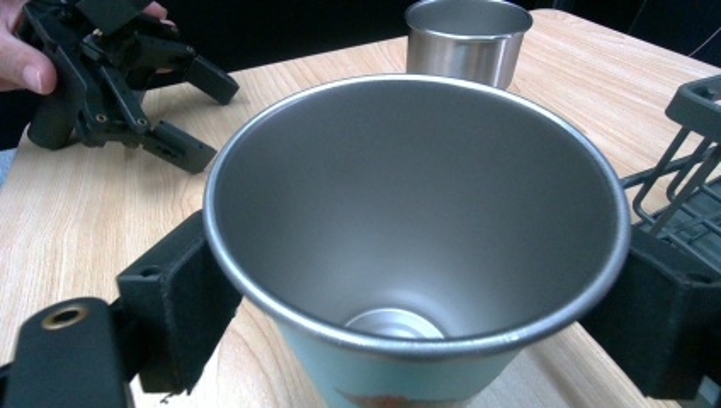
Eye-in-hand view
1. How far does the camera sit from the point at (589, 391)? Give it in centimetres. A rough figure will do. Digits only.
15
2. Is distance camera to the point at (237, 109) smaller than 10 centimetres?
no
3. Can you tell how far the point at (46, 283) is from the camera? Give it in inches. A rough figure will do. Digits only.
8
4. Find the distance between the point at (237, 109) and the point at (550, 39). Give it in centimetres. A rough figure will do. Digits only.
35
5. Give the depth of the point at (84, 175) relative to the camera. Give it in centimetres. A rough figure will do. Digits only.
26
